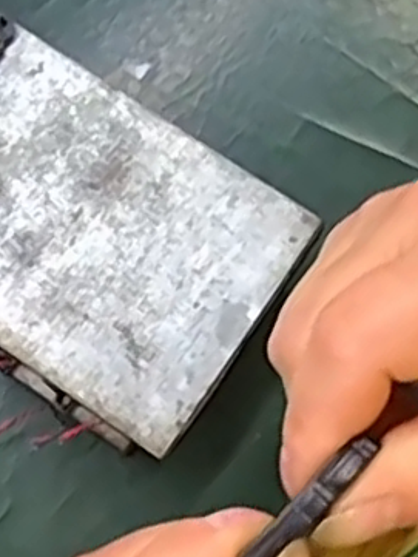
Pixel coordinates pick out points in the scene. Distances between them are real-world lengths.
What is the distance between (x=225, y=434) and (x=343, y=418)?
8.2cm

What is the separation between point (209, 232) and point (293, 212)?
0.024 metres

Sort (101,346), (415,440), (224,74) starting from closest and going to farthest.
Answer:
(415,440) → (101,346) → (224,74)

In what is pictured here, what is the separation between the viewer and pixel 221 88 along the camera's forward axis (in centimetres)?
30.2

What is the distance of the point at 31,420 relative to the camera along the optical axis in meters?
0.275

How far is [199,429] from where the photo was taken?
0.881 feet

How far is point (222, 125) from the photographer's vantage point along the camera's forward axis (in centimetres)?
29.9

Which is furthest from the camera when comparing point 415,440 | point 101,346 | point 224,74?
point 224,74

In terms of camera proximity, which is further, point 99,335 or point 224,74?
point 224,74

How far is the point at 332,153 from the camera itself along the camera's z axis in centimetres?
29.6

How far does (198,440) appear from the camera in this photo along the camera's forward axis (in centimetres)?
26.8

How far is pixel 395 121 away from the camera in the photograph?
29.9cm

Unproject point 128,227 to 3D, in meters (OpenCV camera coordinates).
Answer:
(-0.022, -0.014, 0.262)

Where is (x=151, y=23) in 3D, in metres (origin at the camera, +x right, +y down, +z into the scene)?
(-0.019, -0.083, 0.307)

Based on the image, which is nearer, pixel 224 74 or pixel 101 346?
pixel 101 346

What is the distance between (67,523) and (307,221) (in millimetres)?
109

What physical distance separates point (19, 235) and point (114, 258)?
0.028 metres

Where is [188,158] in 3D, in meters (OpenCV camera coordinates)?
(-0.006, -0.034, 0.267)

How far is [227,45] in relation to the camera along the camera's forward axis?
305 millimetres

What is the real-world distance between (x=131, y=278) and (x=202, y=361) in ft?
0.099

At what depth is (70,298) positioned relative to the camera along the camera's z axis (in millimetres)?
256

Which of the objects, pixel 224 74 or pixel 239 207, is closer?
pixel 239 207
